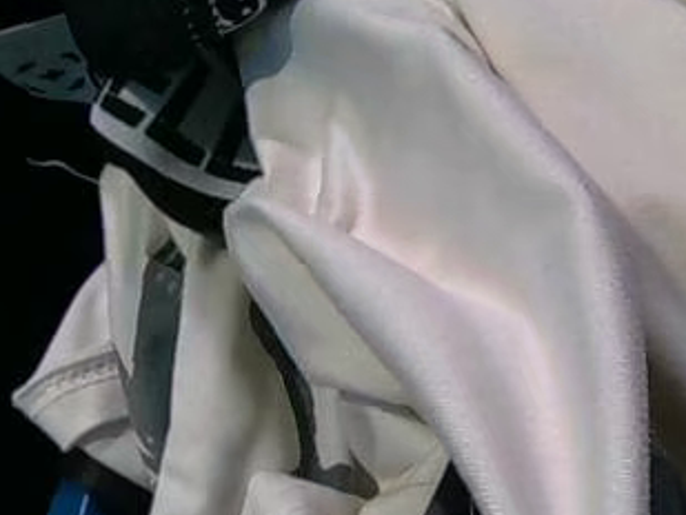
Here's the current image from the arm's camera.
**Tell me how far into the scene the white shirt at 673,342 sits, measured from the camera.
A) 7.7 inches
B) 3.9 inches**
B) 3.9 inches

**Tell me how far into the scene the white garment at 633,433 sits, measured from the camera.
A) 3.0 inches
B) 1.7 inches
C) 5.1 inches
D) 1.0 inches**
A) 3.0 inches

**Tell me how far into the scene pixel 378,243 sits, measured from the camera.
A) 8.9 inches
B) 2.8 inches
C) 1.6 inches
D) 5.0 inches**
D) 5.0 inches

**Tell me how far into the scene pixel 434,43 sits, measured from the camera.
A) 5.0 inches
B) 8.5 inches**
A) 5.0 inches

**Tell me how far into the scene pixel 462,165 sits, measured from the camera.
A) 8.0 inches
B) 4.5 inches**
B) 4.5 inches

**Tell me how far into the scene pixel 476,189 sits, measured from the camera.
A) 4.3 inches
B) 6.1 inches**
A) 4.3 inches

